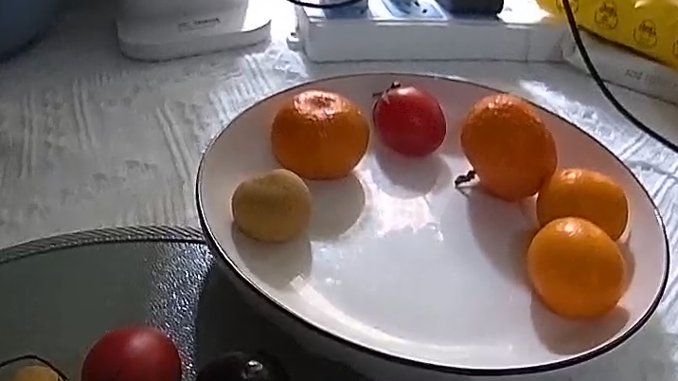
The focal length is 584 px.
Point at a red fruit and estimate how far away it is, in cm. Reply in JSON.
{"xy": [409, 121], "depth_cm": 24.6}
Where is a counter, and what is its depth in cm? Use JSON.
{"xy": [9, 177], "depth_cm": 26.5}
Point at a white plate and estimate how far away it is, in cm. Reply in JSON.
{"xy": [642, 290], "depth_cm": 16.6}
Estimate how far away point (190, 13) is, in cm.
37.5
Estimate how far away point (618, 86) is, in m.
0.32
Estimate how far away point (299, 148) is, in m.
0.23
